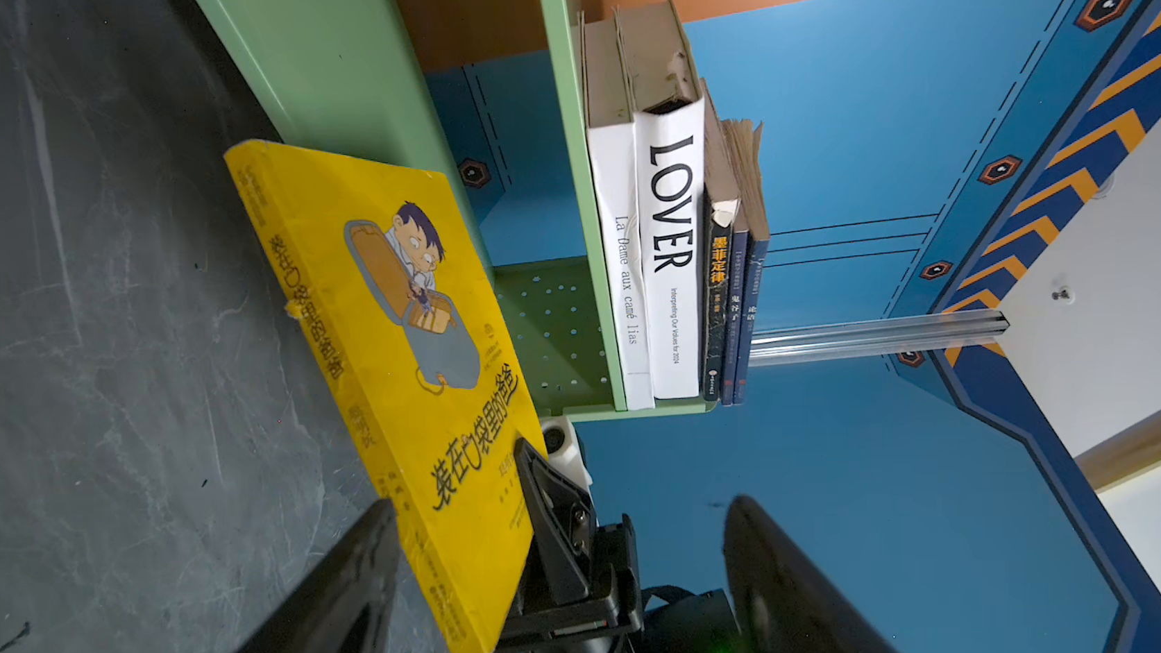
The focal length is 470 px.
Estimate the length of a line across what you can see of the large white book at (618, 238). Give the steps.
True size ≈ 30.1 cm
Edges: (602, 21), (632, 410)
Size in the image = √((632 - 602)² + (410 - 21)²) = 390 px
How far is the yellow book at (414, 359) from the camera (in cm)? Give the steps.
True size ≈ 19.8 cm
Edges: (329, 154), (513, 595)
Size in the image = √((513 - 329)² + (595 - 154)²) = 478 px
Depth = focal length × true size / size in the image = 470 × 19.8 / 478 = 19.5 cm
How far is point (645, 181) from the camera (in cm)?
26.6
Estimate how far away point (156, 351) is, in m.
0.286
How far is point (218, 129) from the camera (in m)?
0.351
